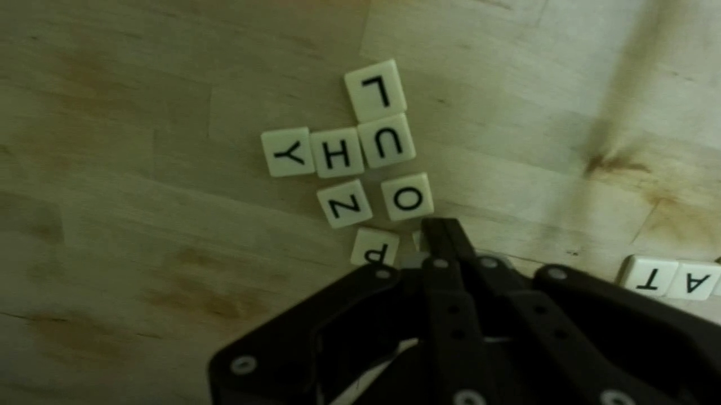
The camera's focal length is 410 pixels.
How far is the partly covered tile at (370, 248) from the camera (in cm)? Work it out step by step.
Real size ≈ 1.9 cm
Edge pixels: (354, 245), (396, 253)
Size in the image = sqrt((396 - 354)^2 + (253 - 245)^2) = 43 px
Distance = focal length * real size / size in the image = 410 * 1.9 / 43 = 18.1 cm
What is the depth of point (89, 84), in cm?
15.8
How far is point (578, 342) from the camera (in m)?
0.086
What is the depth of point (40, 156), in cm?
17.4
